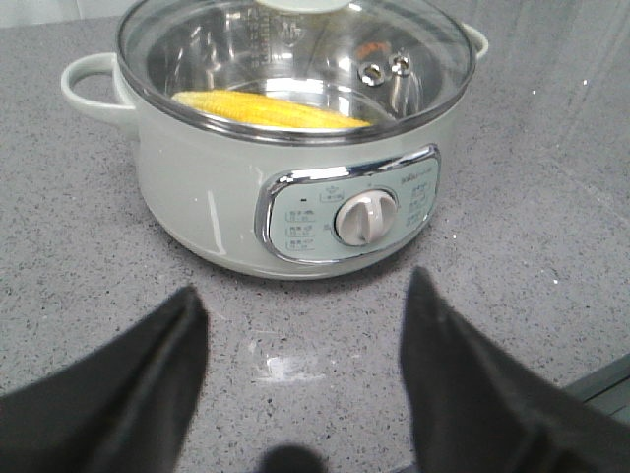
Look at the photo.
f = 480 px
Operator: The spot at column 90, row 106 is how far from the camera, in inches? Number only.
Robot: 11.3
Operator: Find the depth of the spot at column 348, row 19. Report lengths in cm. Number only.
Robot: 41.1
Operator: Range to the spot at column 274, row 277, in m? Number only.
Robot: 0.325
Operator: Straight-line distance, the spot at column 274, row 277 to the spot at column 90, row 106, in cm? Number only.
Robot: 15.4
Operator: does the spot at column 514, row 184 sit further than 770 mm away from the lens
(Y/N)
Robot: N
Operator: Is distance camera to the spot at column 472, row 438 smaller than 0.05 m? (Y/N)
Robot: N
